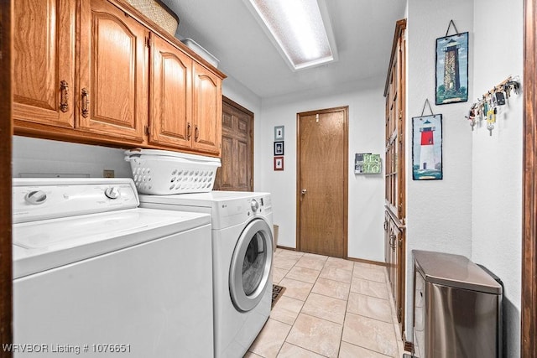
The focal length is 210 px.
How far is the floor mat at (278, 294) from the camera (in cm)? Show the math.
Edge pixels: (274, 284), (271, 308)
Physical size ~ 24.4 cm
Size in the image = sqrt((274 - 271)**2 + (308 - 284)**2) = 24 px
Depth = focal length * physical size / size in the image = 210 * 24.4 / 24 = 213.5 cm
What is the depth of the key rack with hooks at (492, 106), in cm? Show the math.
Edge pixels: (509, 76), (473, 129)
Physical size ~ 30.8 cm
Size in the image = sqrt((509 - 473)**2 + (129 - 76)**2) = 64 px
Depth = focal length * physical size / size in the image = 210 * 30.8 / 64 = 101.1 cm
